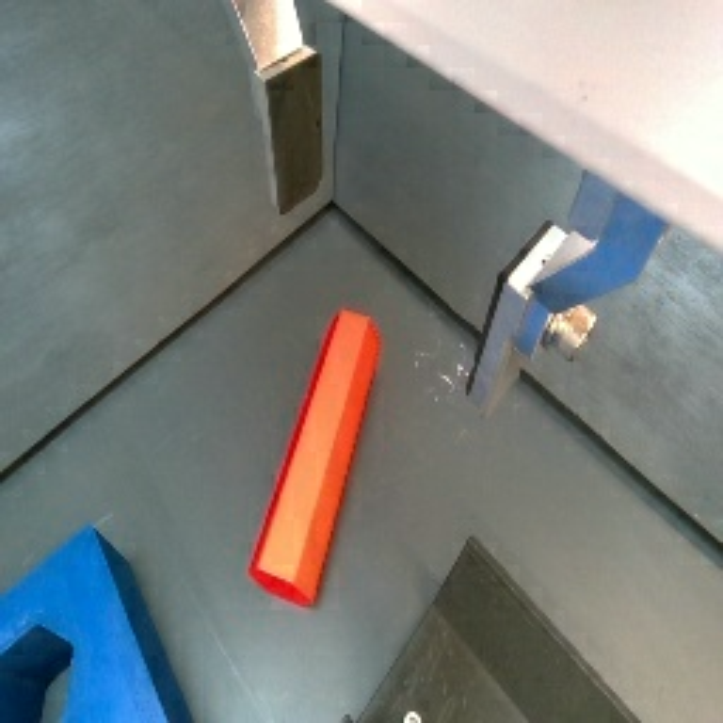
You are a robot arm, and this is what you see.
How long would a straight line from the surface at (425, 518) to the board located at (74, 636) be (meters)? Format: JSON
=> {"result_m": 0.201}
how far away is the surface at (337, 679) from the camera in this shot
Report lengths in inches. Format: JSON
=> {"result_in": 9.8}
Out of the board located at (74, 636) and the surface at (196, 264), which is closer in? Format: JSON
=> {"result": "board located at (74, 636)"}
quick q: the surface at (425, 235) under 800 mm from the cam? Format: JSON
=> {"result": true}
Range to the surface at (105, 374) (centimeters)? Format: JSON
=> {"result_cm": 33.1}
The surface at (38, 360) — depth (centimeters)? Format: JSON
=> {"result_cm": 30.8}
